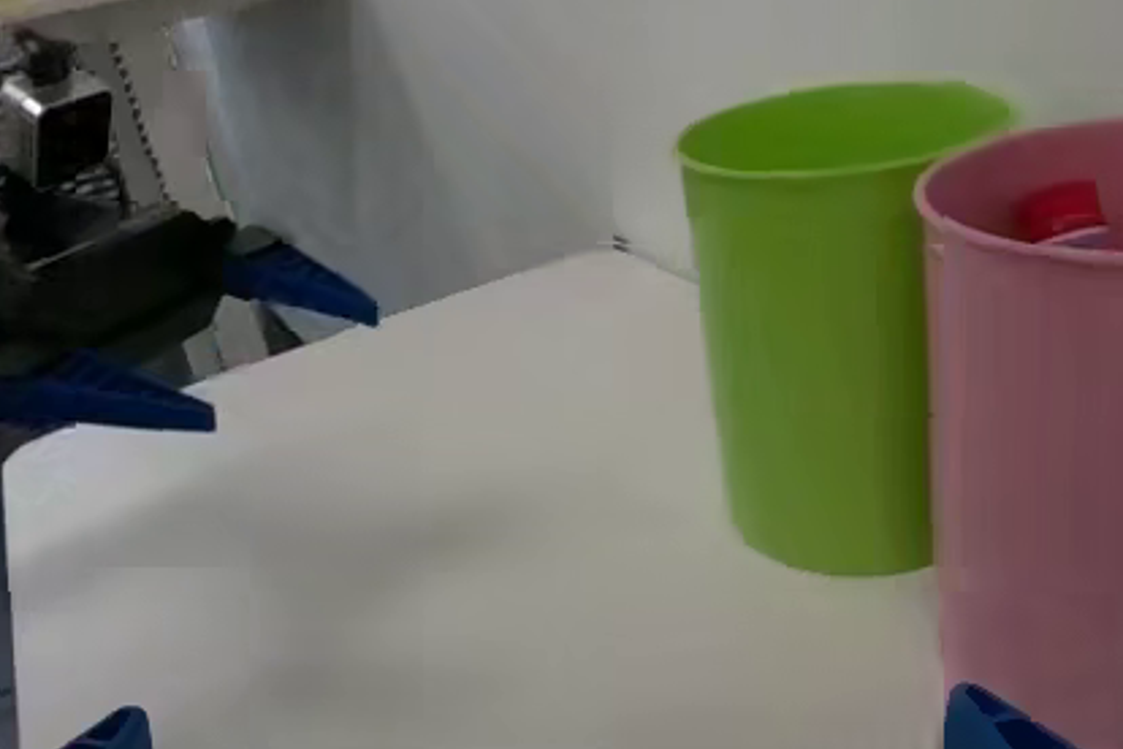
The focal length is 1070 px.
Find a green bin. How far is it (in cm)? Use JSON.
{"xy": [823, 335], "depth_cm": 49.0}
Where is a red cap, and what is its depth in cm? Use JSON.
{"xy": [1061, 210], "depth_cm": 44.5}
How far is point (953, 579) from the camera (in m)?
0.463
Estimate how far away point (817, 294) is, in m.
0.480
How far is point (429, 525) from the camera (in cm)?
68.0
